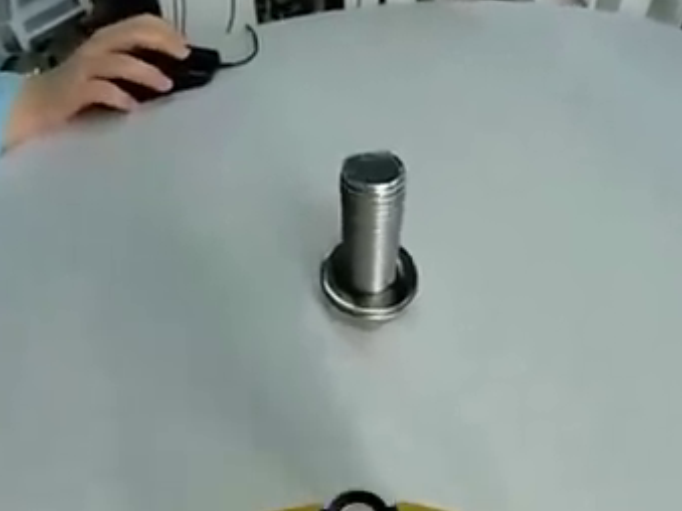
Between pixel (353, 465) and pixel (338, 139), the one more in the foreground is pixel (353, 465).
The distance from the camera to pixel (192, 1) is 150.2 cm.
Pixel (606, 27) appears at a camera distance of 48.0 cm.
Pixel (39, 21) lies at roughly 169.2 cm from the camera.
